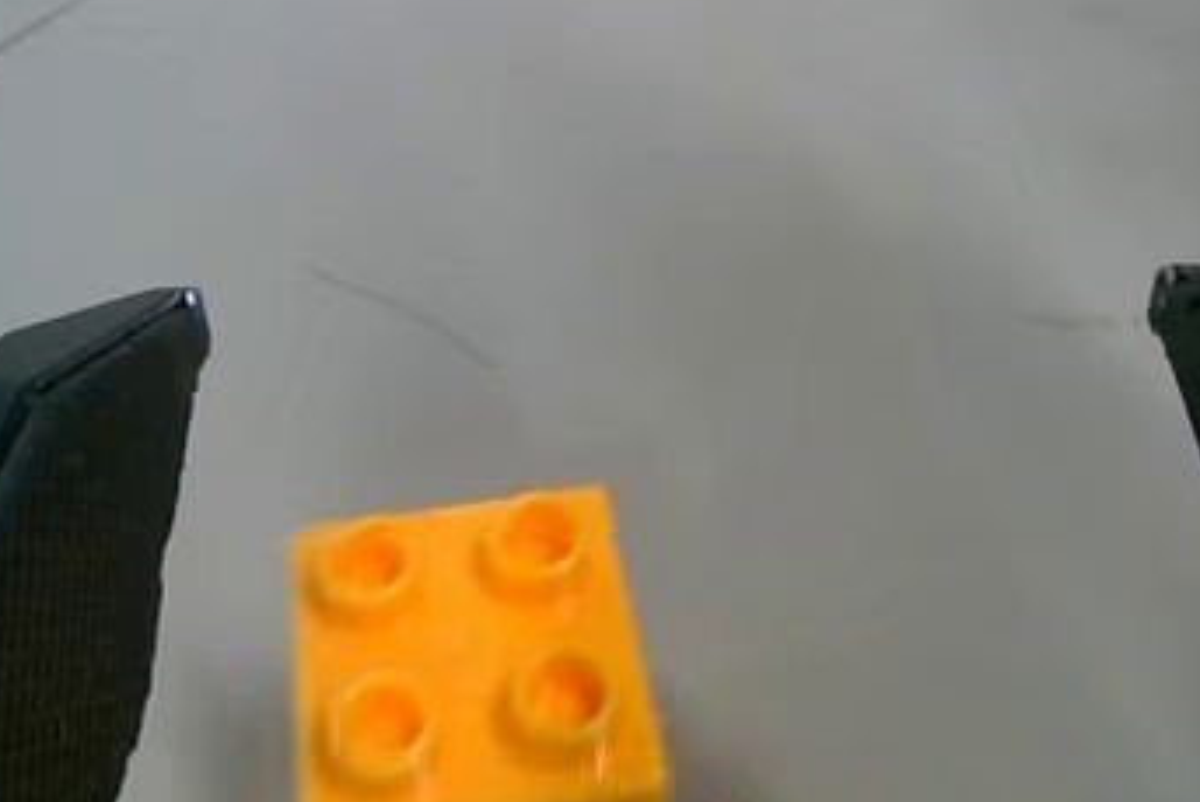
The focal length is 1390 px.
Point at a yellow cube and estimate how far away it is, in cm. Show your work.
Location: (481, 730)
Edge pixels: (297, 767), (657, 712)
Size in the image = √((657 - 297)² + (767 - 712)²) = 364 px
Real size ≈ 3.1 cm
Distance = focal length · real size / size in the image = 1390 · 3.1 / 364 = 11.8 cm
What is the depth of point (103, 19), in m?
0.255
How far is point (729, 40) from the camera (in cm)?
24.5
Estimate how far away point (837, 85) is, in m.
0.236
